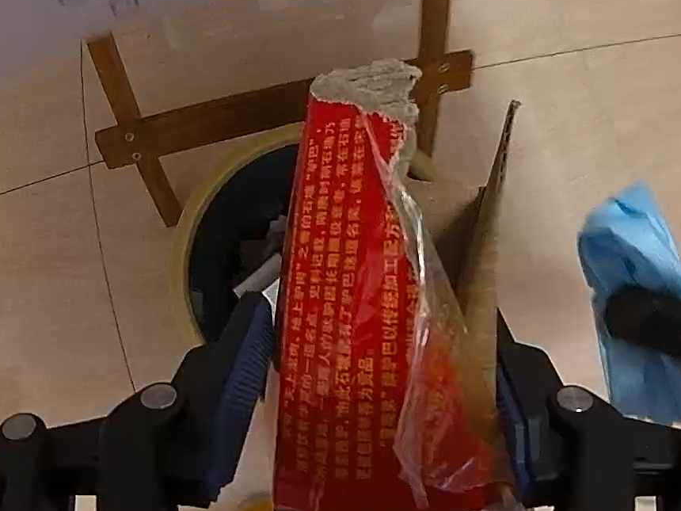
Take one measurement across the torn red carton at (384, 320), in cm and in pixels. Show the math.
Actual span ≈ 4.4 cm
Opposite edges: (280, 326), (495, 314)
Apparent span = √((495 − 280)² + (326 − 314)²) = 215 px
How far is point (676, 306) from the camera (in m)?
0.112
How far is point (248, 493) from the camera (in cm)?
49.5
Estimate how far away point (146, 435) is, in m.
0.064
